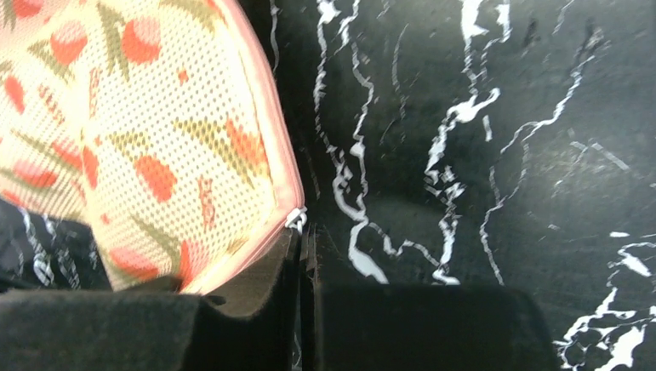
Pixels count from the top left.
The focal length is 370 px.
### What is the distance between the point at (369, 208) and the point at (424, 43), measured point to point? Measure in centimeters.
About 8.8 cm, straight-line.

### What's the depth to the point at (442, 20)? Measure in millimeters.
Estimated at 159 mm.

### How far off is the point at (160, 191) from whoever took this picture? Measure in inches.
Roughly 6.0 in from the viewpoint.

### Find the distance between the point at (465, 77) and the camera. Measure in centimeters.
It's about 16.3 cm away.

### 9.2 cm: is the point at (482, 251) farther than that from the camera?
Yes.

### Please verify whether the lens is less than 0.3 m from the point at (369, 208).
Yes.

